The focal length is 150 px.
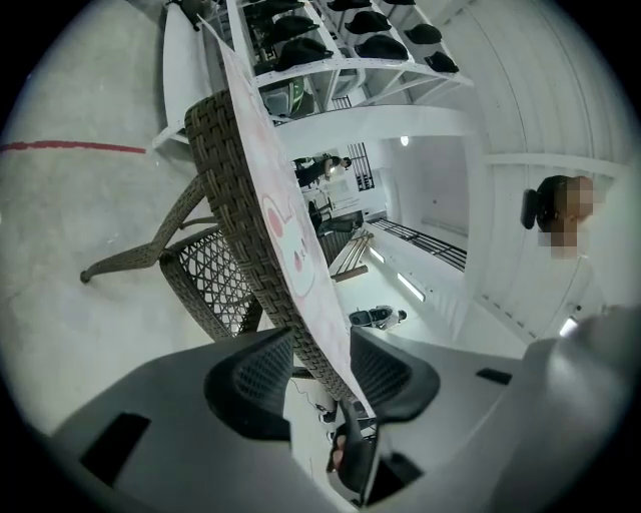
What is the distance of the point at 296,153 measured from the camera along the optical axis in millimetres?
1029

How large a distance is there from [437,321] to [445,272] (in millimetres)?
1179

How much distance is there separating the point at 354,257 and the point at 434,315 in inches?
93.65

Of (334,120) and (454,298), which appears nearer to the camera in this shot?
(334,120)

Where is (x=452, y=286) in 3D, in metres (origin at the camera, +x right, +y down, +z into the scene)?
(2.318, 0.590, 2.190)

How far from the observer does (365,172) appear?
5132mm

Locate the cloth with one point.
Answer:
[285,241]

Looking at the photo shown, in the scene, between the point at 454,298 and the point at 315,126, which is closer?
the point at 315,126

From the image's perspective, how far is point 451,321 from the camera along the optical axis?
7.609 feet

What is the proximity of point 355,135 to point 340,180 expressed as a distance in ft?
14.589

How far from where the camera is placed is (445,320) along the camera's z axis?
2.504 m

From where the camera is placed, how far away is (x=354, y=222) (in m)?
2.301

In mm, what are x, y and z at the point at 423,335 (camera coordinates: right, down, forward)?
(2046, 1669, 2525)

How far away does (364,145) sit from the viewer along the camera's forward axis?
4.788m

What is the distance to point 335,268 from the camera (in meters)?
3.726

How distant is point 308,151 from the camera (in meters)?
1.041

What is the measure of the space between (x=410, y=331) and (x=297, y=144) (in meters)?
3.603
